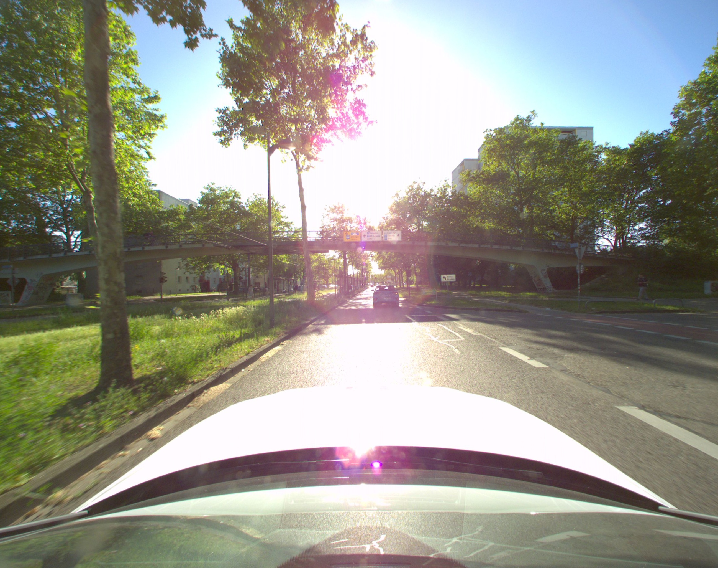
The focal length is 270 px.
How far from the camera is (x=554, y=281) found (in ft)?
109

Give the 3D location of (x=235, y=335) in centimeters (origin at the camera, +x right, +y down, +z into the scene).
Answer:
(-325, 133, 681)

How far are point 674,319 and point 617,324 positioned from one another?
3.35 m

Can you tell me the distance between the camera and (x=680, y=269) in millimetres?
24275

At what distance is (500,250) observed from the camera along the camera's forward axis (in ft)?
92.4

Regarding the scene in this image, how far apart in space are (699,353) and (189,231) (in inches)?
2199

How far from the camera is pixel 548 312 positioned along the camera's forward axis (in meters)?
13.3

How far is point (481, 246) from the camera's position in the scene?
26843mm

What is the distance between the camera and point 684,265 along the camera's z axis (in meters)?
23.9

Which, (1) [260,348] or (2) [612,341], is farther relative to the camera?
(2) [612,341]

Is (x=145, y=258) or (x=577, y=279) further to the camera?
(x=577, y=279)

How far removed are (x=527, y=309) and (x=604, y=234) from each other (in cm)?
3927

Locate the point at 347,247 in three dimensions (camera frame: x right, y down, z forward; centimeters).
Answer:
(-170, -348, 2726)

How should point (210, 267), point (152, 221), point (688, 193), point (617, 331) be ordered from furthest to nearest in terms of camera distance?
point (210, 267)
point (152, 221)
point (688, 193)
point (617, 331)

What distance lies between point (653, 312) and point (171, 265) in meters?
62.0

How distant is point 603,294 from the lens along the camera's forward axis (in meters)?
21.7

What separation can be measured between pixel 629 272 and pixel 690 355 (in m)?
30.5

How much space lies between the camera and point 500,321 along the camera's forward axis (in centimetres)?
1000

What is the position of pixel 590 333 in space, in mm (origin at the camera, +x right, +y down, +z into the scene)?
(6214, 1372, 7367)

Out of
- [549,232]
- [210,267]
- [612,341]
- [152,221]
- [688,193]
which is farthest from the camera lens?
[549,232]

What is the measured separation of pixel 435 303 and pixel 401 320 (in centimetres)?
734

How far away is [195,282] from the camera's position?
5792 centimetres

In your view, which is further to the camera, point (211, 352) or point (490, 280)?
point (490, 280)
